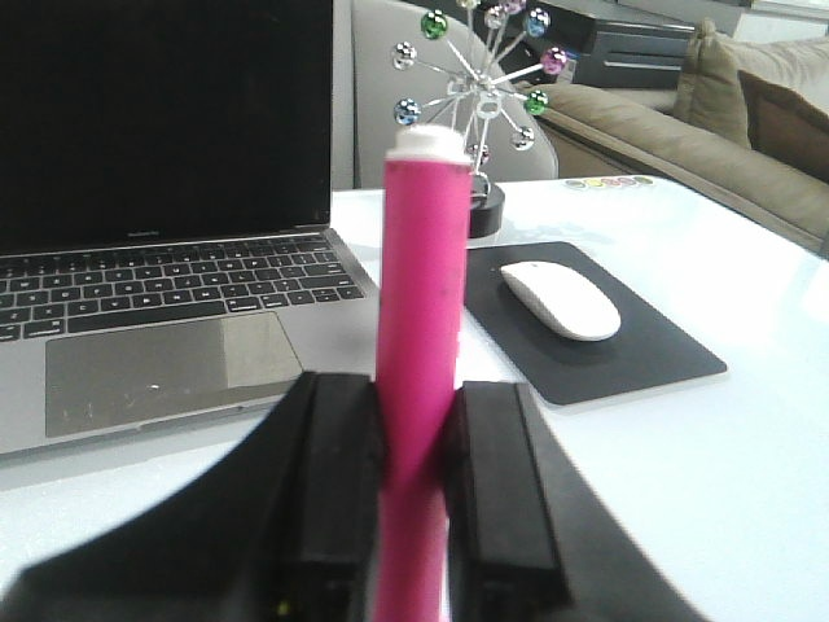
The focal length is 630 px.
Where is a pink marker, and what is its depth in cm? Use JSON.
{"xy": [428, 165], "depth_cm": 9.8}
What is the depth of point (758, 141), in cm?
135.2
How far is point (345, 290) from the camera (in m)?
0.478
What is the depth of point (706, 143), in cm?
127.2
